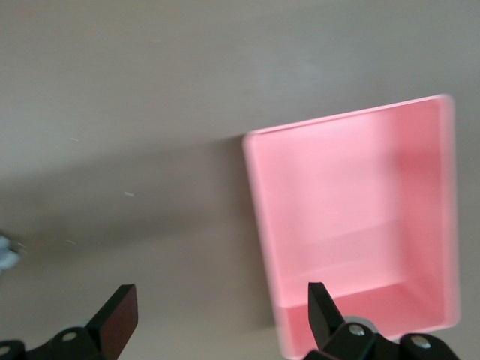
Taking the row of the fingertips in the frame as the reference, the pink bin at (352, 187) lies above it.
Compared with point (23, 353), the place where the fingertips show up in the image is higher.
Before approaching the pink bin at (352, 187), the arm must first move 18.7 cm right and 1.6 cm up.
